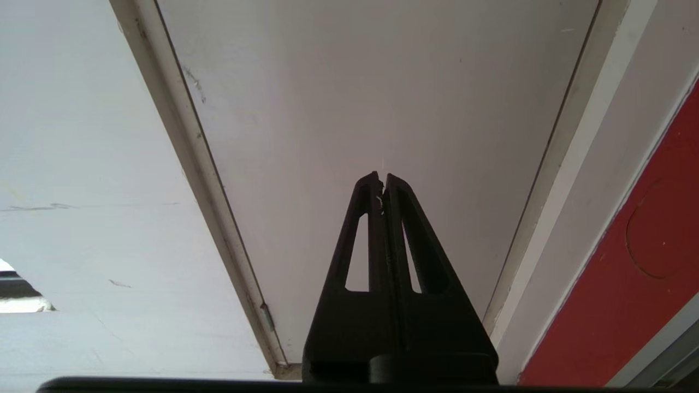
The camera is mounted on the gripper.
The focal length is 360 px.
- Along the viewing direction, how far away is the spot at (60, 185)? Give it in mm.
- Approximately 544 mm
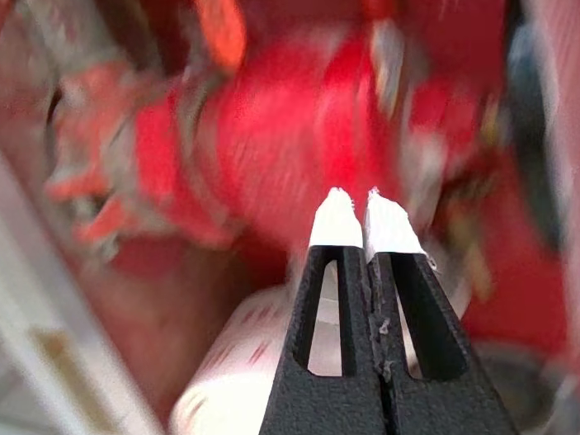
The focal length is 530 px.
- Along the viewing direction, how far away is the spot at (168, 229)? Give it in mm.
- Approximately 300 mm
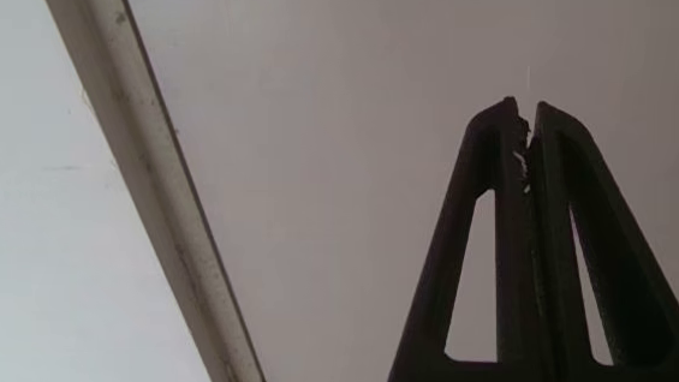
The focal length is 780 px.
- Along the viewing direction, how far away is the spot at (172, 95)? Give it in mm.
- Approximately 578 mm
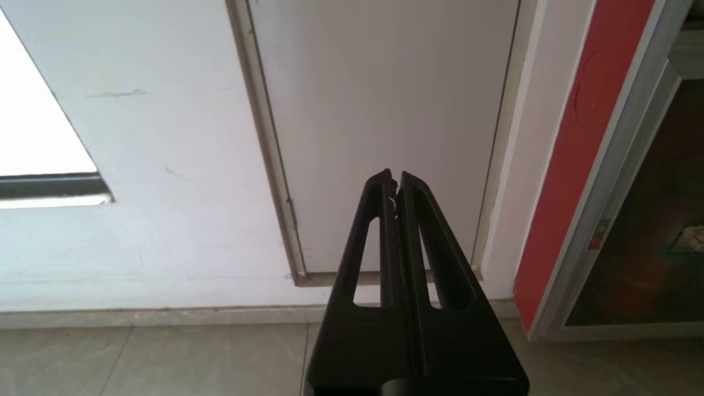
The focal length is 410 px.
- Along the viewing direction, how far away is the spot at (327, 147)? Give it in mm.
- Approximately 970 mm
